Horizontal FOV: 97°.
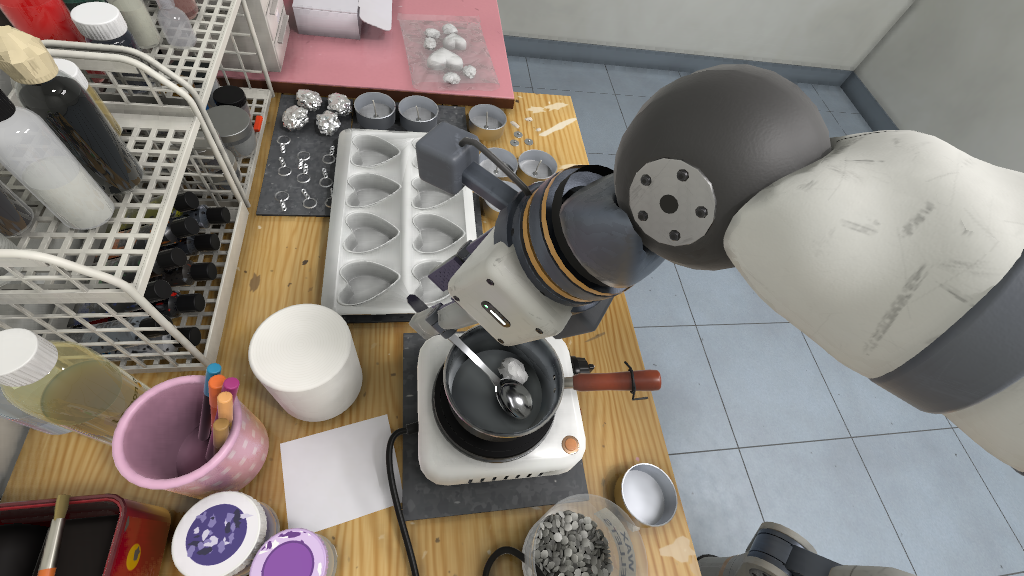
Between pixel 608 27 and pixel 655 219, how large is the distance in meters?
2.249

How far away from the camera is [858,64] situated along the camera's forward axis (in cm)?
237.2

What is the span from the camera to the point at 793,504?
1252 millimetres

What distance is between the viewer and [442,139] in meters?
0.221

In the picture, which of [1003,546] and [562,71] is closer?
[1003,546]

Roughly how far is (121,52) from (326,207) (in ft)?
0.771

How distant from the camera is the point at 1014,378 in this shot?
102 millimetres

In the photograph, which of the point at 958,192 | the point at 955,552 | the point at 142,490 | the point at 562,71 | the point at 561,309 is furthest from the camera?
the point at 562,71

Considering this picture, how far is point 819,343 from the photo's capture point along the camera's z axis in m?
0.139

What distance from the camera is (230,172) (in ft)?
1.673

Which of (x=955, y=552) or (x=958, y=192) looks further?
(x=955, y=552)

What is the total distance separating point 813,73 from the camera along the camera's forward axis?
7.805 feet

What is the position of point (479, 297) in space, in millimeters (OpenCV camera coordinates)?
(-16, 5, 227)

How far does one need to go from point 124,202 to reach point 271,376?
0.187 meters

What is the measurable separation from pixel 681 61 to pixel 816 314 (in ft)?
8.164

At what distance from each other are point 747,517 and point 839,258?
1.367 meters

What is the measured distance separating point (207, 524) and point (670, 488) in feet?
1.320

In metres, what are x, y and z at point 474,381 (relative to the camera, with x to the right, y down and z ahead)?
(-0.035, 0.087, 0.424)

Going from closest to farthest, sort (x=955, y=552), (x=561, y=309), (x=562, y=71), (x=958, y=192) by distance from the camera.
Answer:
(x=958, y=192), (x=561, y=309), (x=955, y=552), (x=562, y=71)

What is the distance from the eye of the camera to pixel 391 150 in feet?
2.047

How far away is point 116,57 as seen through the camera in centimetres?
37.8

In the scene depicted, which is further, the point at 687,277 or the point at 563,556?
the point at 687,277

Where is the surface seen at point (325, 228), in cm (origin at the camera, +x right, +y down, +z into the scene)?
(-23.1, -7.4, 56.6)
